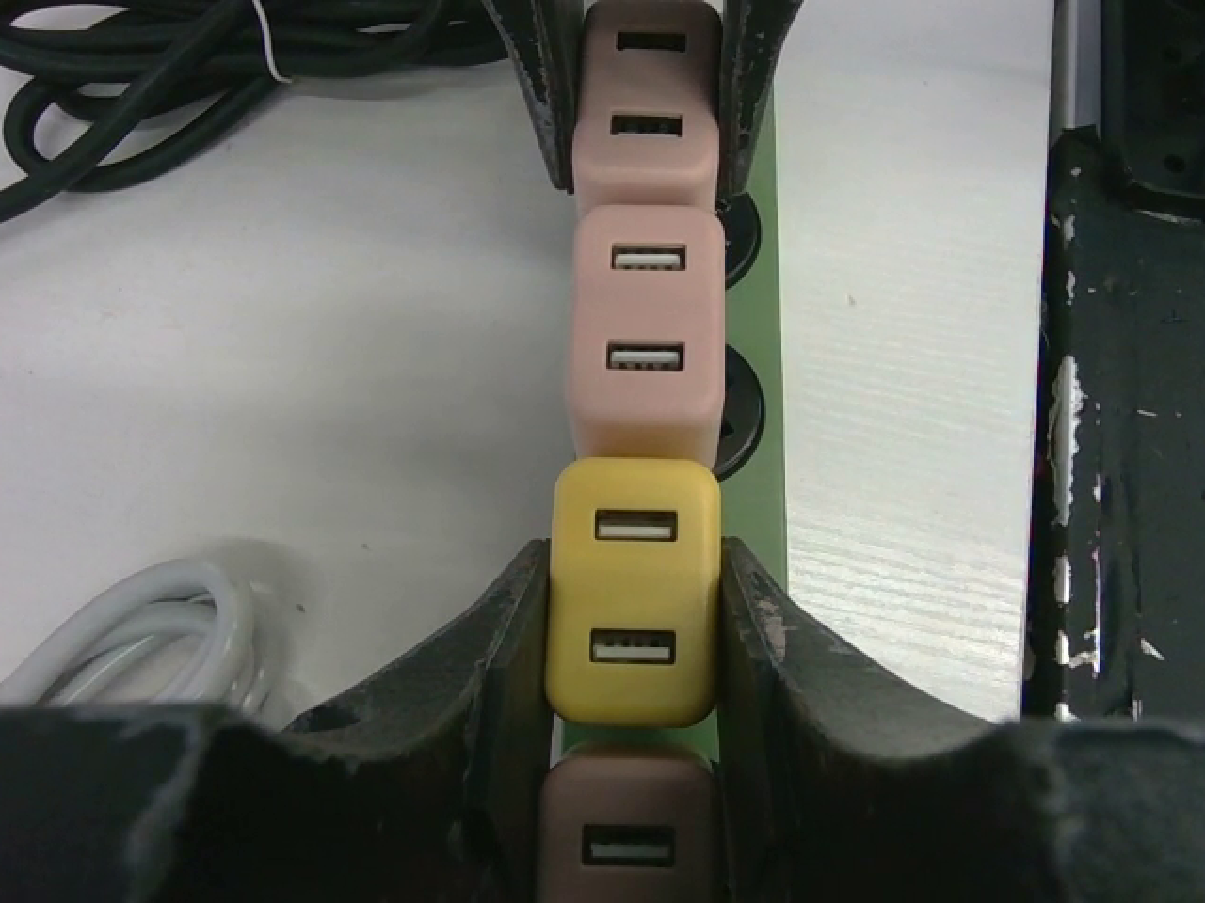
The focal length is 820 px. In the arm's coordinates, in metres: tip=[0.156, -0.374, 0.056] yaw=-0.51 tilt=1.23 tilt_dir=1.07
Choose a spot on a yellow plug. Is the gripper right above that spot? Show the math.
Yellow plug: pixel (637, 522)
Going straight down, the gripper lands at: (636, 555)
Offset right in the picture: about 0.000 m
Offset up in the picture: about -0.001 m
Picture right, in the arm's axes = (cos(yaw), sin(yaw)) = (cos(-0.51), sin(-0.51)) = (0.873, -0.488)
Picture up, in the arm's axes = (-sin(yaw), cos(yaw)) = (0.488, 0.873)
Move = offset right * picture right + offset up * picture up = 0.000 * (0.873, -0.488) + (-0.001) * (0.488, 0.873) = (0.000, -0.001) m
Target = tip + move = (0.156, -0.374) + (0.000, -0.001) = (0.156, -0.375) m
Distance to move = sqrt(0.000^2 + (-0.001)^2) = 0.001 m
Lined up (within 0.02 m)? 0.001 < 0.02, so yes
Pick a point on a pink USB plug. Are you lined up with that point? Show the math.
Pink USB plug: pixel (648, 249)
Going straight down, the gripper lands at: (636, 555)
Offset right in the picture: about 0.002 m
Offset up in the picture: about 0.045 m
Picture right, in the arm's axes = (cos(yaw), sin(yaw)) = (cos(-0.51), sin(-0.51)) = (0.873, -0.488)
Picture up, in the arm's axes = (-sin(yaw), cos(yaw)) = (0.488, 0.873)
Move = offset right * picture right + offset up * picture up = 0.002 * (0.873, -0.488) + 0.045 * (0.488, 0.873) = (0.024, 0.038) m
Target = tip + move = (0.156, -0.374) + (0.024, 0.038) = (0.180, -0.336) m
Distance to move = sqrt(0.024^2 + 0.038^2) = 0.045 m
Lined up (within 0.02 m)? 0.045 >= 0.02, so no
